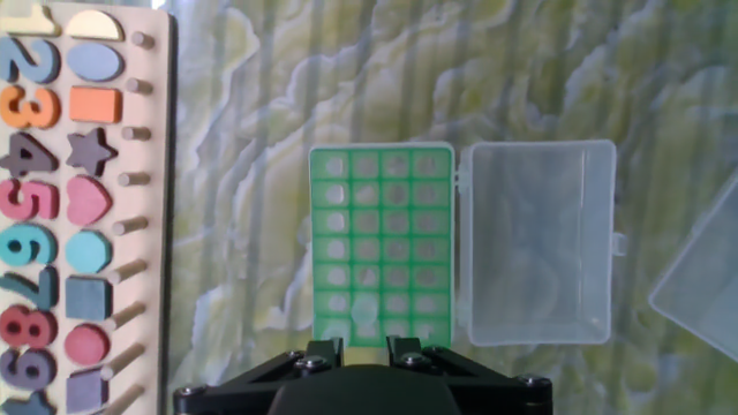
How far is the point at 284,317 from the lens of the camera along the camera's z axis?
45.8cm

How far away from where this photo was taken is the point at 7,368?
18.02 inches

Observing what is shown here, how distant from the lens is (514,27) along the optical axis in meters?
0.423

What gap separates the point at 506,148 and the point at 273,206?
0.665 feet

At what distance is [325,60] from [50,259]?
29.0cm

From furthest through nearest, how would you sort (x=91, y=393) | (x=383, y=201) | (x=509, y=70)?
(x=91, y=393) > (x=509, y=70) > (x=383, y=201)

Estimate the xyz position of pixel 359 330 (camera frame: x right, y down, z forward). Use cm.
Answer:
(-0.8, 7.8, 31.7)

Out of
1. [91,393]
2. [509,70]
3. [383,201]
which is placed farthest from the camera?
[91,393]

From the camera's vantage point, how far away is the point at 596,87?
0.424 metres

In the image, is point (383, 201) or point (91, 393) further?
point (91, 393)

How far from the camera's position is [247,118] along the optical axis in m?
0.441

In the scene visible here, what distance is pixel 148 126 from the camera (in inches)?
17.20

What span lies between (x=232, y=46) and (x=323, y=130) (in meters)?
0.103

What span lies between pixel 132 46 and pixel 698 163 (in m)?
0.474

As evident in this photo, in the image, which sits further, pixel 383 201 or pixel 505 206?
pixel 505 206

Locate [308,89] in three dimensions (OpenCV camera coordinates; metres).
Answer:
(-0.054, -0.095, 0.436)

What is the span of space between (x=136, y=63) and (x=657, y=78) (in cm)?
42.5

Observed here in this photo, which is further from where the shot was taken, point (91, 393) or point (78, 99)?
point (91, 393)

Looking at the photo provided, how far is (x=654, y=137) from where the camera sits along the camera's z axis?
42.6cm

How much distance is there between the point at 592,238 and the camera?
34.1 centimetres

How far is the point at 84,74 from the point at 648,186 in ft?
1.550

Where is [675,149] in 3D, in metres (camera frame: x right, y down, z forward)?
(0.246, -0.043, 0.426)

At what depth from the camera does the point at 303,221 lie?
0.448m
